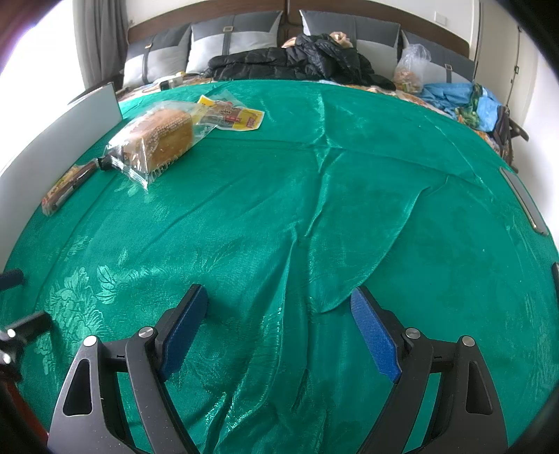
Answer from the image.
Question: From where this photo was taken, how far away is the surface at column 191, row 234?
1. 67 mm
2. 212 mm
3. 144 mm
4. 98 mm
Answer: 3.

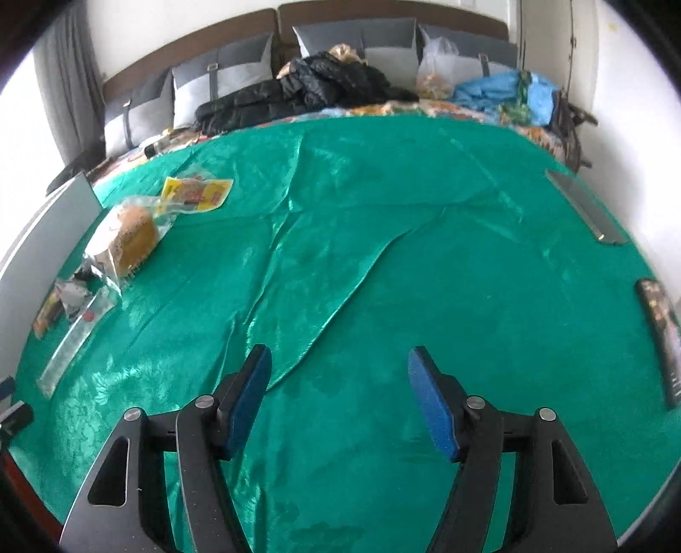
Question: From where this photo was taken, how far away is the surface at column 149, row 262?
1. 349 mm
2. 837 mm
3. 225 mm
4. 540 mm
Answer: 3.

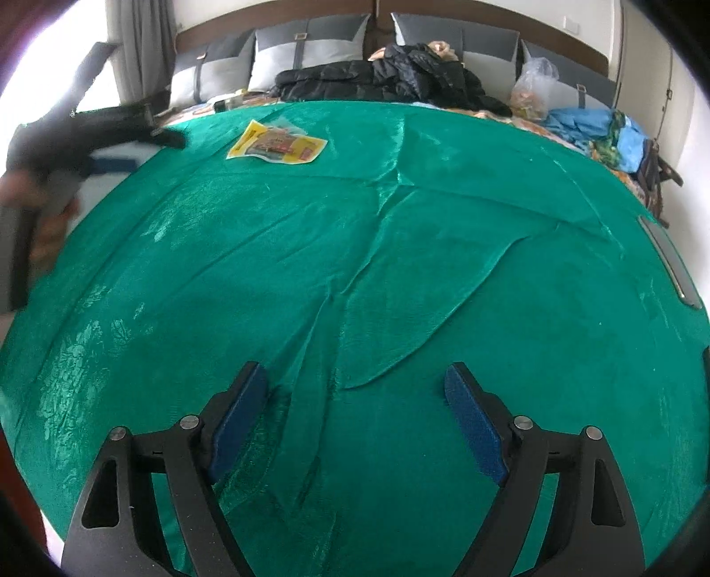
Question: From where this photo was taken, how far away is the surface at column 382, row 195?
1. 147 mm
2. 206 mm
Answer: 2.

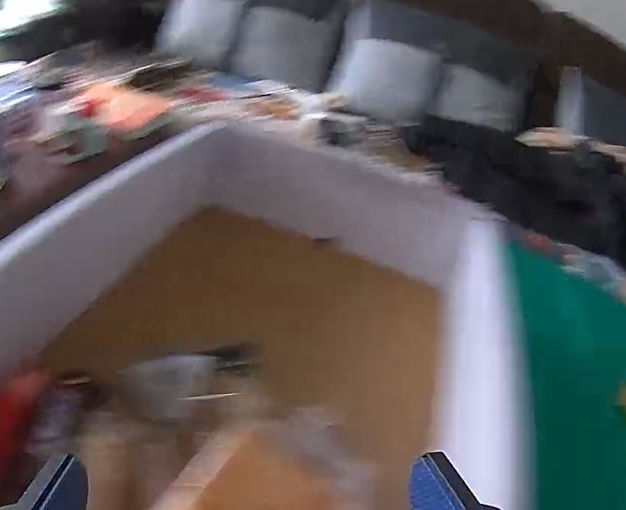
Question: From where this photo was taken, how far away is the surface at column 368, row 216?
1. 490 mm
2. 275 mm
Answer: 1.

